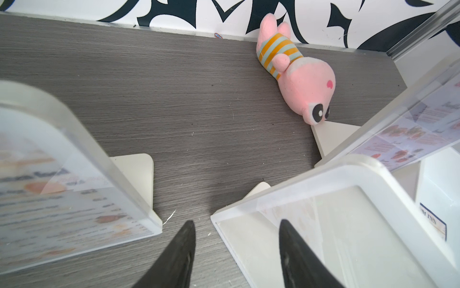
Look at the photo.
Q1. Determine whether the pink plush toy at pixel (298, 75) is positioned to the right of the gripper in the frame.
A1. yes

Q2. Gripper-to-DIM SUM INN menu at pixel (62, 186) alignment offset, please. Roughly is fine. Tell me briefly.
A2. It needs 9 centimetres left and 3 centimetres up.

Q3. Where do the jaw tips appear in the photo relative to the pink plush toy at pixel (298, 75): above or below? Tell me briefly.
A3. The jaw tips appear below the pink plush toy at pixel (298, 75) in the photo.

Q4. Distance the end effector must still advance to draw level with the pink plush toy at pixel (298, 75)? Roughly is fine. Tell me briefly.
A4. The pink plush toy at pixel (298, 75) is 23 centimetres ahead.

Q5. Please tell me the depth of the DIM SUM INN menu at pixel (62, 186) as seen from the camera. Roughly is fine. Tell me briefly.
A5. It's 8 centimetres away.

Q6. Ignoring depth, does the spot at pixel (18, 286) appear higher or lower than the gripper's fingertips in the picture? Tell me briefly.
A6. In the picture, the spot at pixel (18, 286) appears lower than the gripper's fingertips.

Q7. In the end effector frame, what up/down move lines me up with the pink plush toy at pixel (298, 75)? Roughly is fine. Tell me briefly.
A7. About 5 centimetres up.

